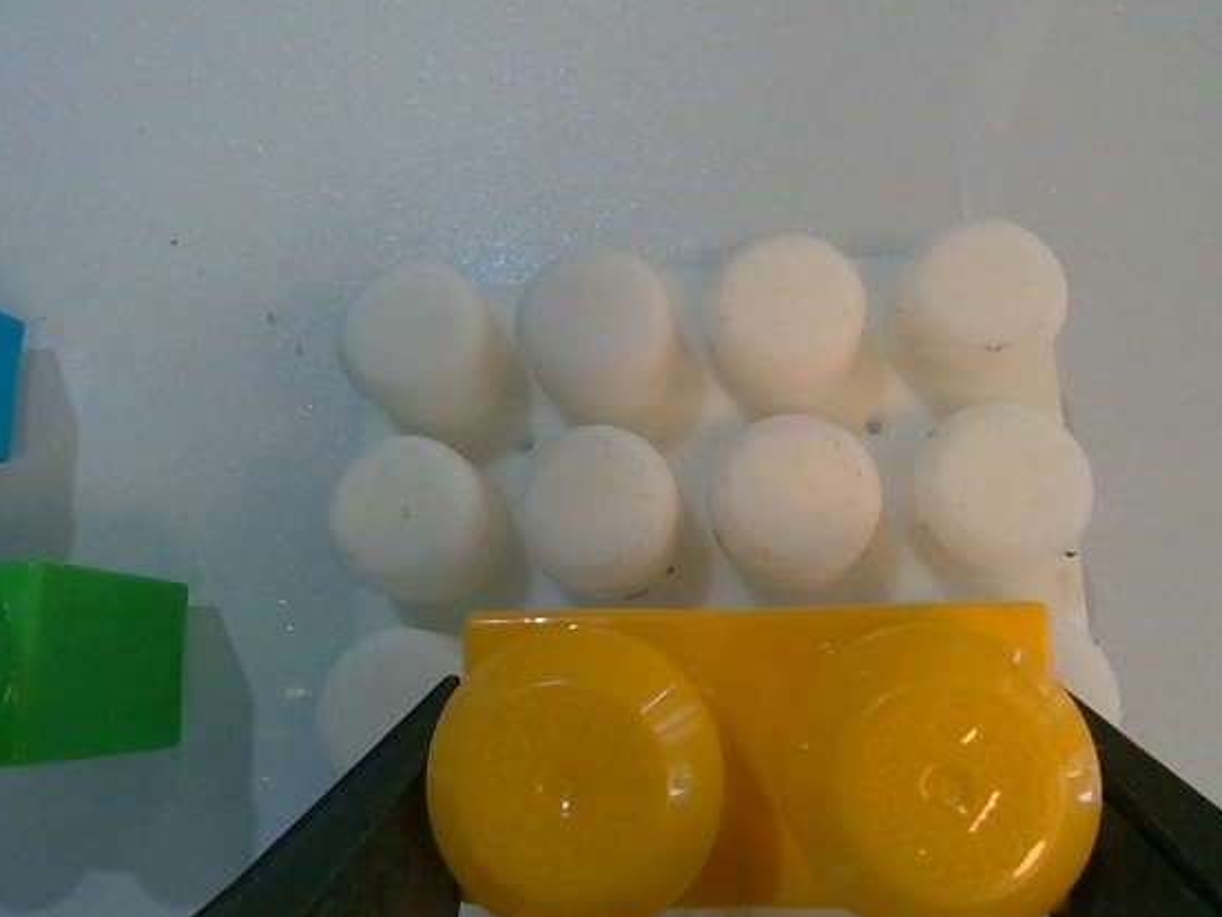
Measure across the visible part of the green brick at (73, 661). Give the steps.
Physical span ≈ 3.0 cm
Endpoints: (73, 565), (73, 760)
Span in the image = 760 - 565 = 195 px
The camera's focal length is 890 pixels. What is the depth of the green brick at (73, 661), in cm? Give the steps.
Distance from the camera = focal length · physical span / span in the image = 890 · 3.0 / 195 = 13.7 cm
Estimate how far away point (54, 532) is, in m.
0.175
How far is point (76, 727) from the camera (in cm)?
13.7
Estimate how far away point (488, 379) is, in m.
0.151
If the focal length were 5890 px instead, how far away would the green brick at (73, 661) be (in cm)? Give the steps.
Distance from the camera = focal length · physical span / span in the image = 5890 · 3.0 / 195 = 90.6 cm
